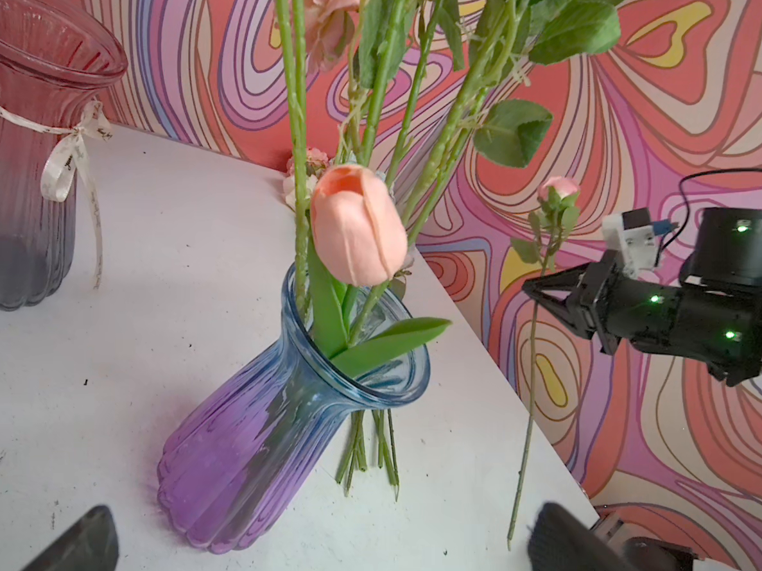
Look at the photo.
1. Would the horizontal pixel coordinate of the centre be larger than that of the reddish vase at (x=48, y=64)?
(1) yes
(2) no
(1) yes
2. The reddish vase lands on which side, left or right, if the image is flipped top-to-bottom?
(1) right
(2) left
(2) left
